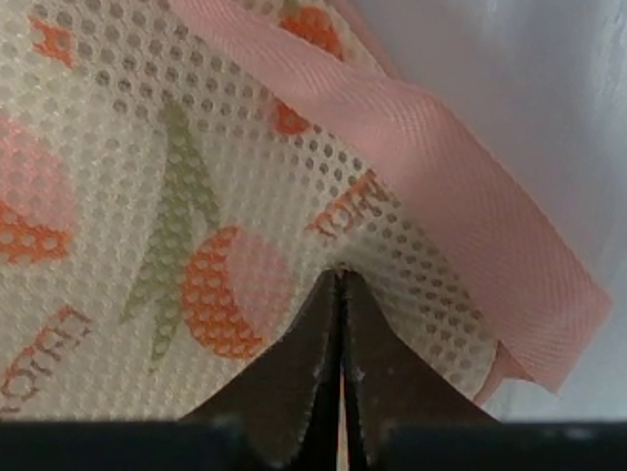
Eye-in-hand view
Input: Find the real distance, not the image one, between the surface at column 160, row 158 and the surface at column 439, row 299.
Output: 5.7 cm
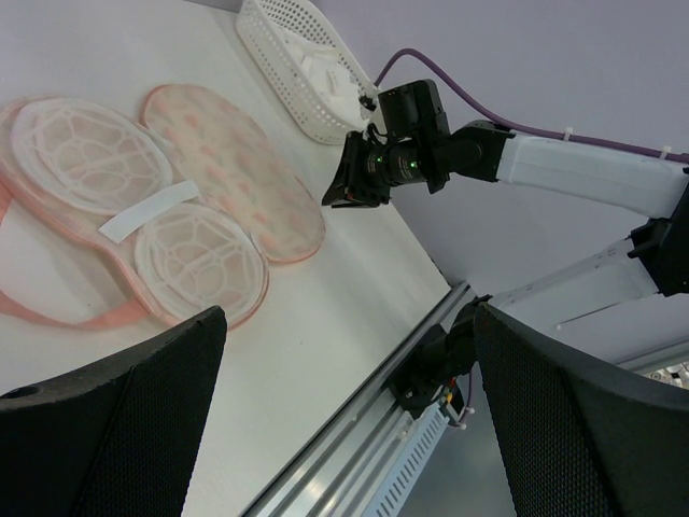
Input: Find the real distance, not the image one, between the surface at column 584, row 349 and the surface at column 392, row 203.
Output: 49.3 cm
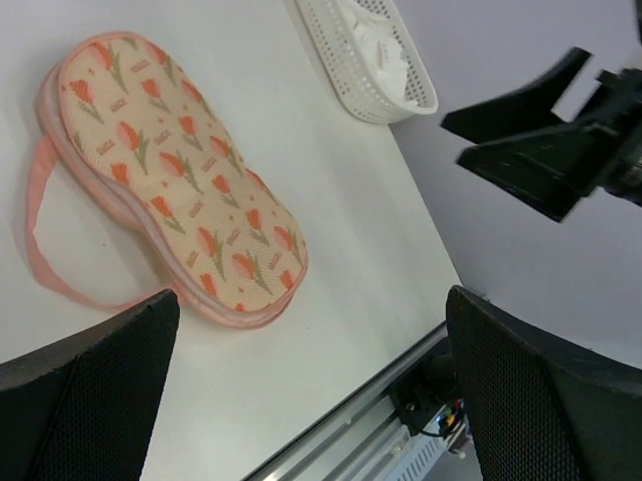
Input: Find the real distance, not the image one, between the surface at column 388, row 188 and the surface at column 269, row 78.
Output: 27.0 cm
